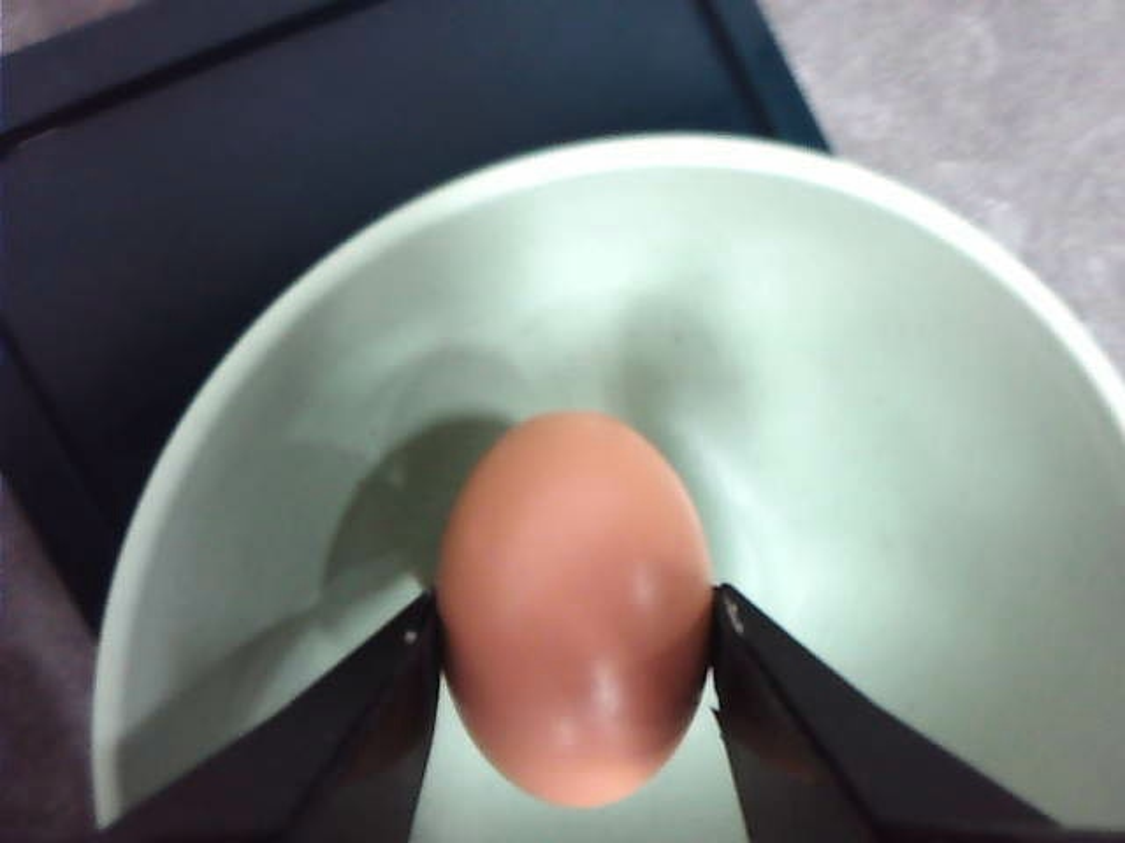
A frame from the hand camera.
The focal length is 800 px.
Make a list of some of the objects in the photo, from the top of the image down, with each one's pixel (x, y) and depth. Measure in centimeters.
- black tray: [169, 169], 13.9 cm
- light green bowl: [885, 431], 13.6 cm

